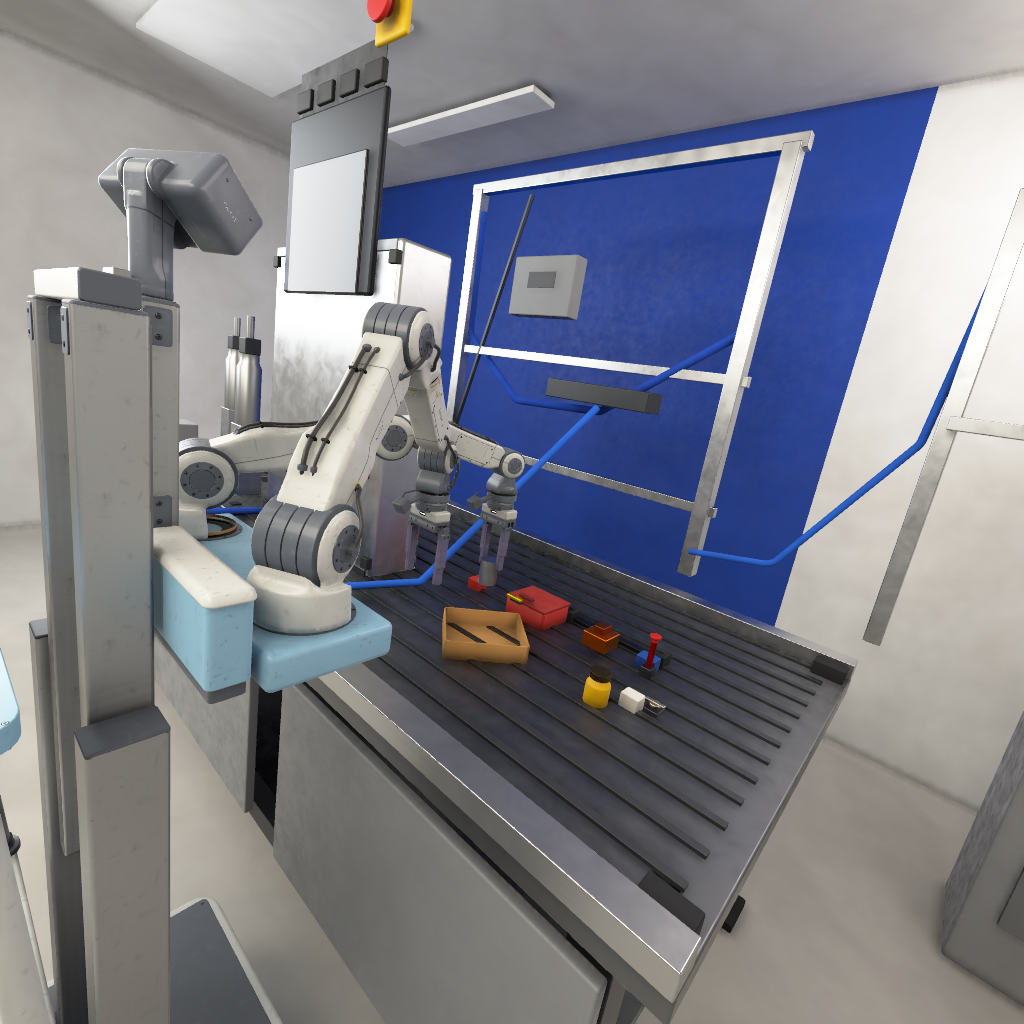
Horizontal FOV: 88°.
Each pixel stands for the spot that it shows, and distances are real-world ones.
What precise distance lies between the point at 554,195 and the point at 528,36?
47.01 inches

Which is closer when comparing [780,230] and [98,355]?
[98,355]

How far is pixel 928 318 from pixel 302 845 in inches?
117.35

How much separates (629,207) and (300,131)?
2.161 meters

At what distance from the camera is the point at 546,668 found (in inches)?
48.84

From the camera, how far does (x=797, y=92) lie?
2386 mm

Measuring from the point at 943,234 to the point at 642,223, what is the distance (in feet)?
4.816

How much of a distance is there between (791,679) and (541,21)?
269.3 cm

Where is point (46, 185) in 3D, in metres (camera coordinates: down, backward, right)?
(-2.040, -3.278, -2.909)

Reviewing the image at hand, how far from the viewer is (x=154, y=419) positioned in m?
0.646

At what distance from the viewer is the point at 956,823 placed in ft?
7.229

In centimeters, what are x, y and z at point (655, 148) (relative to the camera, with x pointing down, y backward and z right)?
(-208.2, -300.5, 82.2)

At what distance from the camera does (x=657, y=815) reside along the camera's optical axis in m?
0.840

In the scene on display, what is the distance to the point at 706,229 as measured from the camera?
112.42 inches

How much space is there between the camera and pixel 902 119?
89.69 inches

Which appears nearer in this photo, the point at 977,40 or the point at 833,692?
the point at 833,692

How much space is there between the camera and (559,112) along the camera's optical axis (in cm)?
289.3

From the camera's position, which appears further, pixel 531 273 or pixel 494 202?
pixel 494 202

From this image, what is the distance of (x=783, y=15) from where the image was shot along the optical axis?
1.951 m

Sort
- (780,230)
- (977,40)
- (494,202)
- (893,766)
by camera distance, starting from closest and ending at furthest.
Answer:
1. (780,230)
2. (977,40)
3. (893,766)
4. (494,202)

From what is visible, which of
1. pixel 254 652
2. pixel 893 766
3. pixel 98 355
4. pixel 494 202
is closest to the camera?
pixel 98 355

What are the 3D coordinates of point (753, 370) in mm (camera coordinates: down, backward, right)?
(-743, -2755, 1268)

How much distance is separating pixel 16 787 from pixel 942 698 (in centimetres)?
356.9
